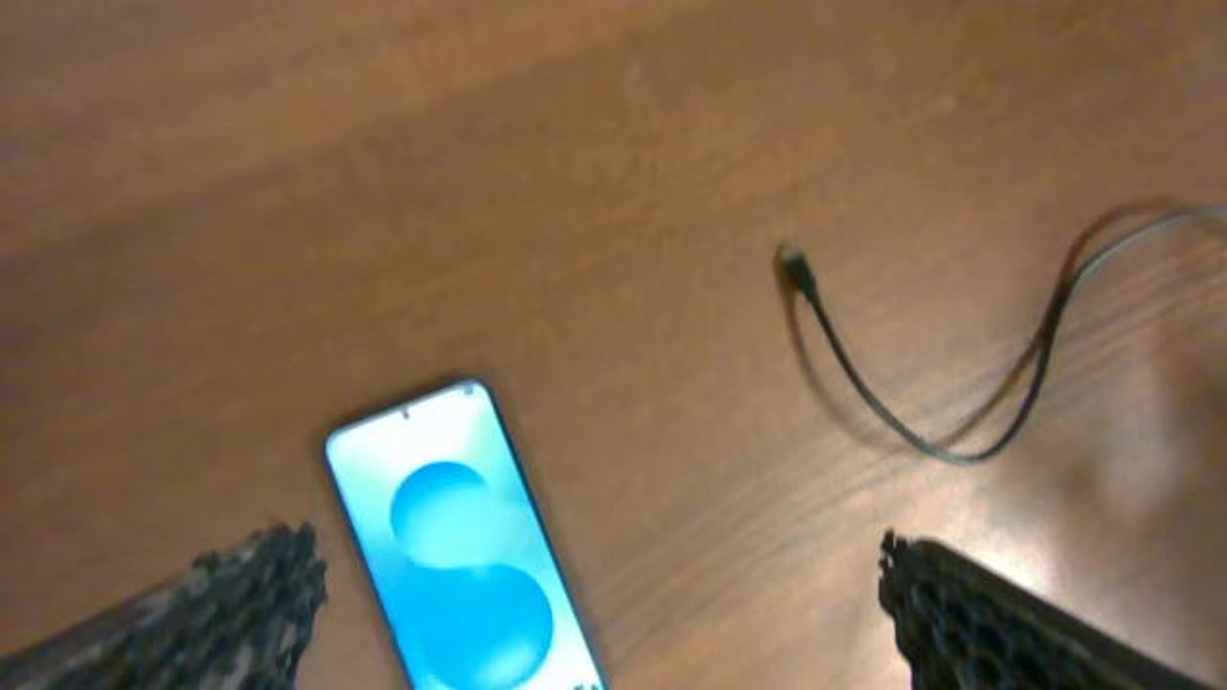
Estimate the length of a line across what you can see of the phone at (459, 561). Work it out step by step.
Physical span: about 7.4 cm
Edge pixels: (377, 593), (544, 529)
Span in pixels = sqrt((544 - 377)^2 + (593 - 529)^2) = 179 px
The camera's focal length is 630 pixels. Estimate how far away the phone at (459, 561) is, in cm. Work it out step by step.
Depth = focal length * physical span / span in pixels = 630 * 7.4 / 179 = 26.0 cm
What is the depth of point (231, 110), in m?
0.283
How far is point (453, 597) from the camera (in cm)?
26.7
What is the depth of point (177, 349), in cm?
26.6
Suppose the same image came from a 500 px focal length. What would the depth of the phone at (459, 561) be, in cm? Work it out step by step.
Depth = focal length * physical span / span in pixels = 500 * 7.4 / 179 = 20.7 cm
